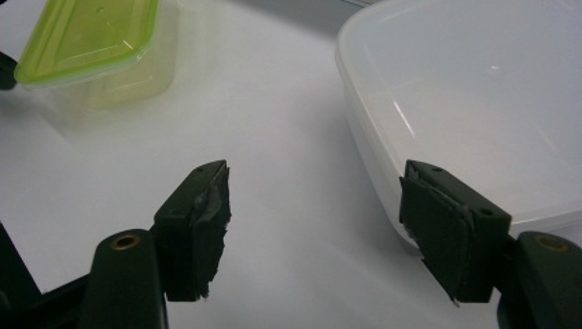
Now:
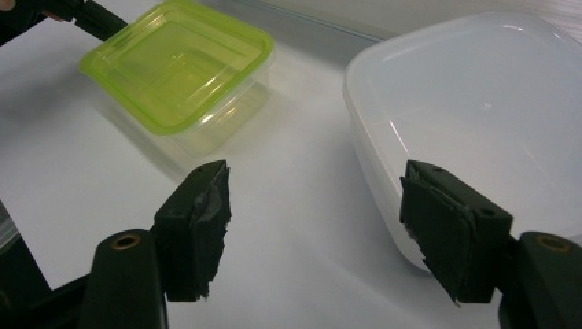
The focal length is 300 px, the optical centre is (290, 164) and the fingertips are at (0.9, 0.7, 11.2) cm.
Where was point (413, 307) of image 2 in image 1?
[407, 287]
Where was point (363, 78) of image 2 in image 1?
[357, 44]
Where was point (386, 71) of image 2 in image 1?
[382, 36]
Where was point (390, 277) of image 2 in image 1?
[384, 256]
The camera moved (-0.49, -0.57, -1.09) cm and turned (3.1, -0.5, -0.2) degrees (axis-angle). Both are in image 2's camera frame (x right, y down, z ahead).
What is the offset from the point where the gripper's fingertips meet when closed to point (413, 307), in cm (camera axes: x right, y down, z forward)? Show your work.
Same point in image 1: (407, 287)
Lens distortion: small
Without the rotation = (407, 287) rotated by (-3.1, 0.5, 0.2) degrees = (412, 307)
Shift in x = 412 - 413 = -1 px, too small to triangulate
Estimated depth: about 15.9 cm
Right of the camera = (x - centre x) * depth / focal length = (413 - 290) * 15.9 / 300 = 6.5 cm
Down from the camera = (y - centre y) * depth / focal length = (307 - 164) * 15.9 / 300 = 7.6 cm
Offset = (right, down, depth) - fingertips = (6.5, 7.6, 15.9) - (0.9, 0.7, 11.2) = (5.6, 6.9, 4.7) cm
Is that point where the fingertips would close? no
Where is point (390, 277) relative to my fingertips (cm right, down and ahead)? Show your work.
Same point in image 1: (384, 256)
Lens distortion: small
Without the rotation = (384, 256) rotated by (-3.1, 0.5, 0.2) degrees = (388, 275)
Shift in x = 388 - 390 = -2 px, too small to triangulate
Estimated depth: about 16.9 cm
Right of the camera = (x - centre x) * depth / focal length = (390 - 290) * 16.9 / 300 = 5.6 cm
Down from the camera = (y - centre y) * depth / focal length = (277 - 164) * 16.9 / 300 = 6.4 cm
Offset = (right, down, depth) - fingertips = (5.6, 6.4, 16.9) - (0.9, 0.7, 11.2) = (4.7, 5.7, 5.7) cm
Is that point where the fingertips would close? no
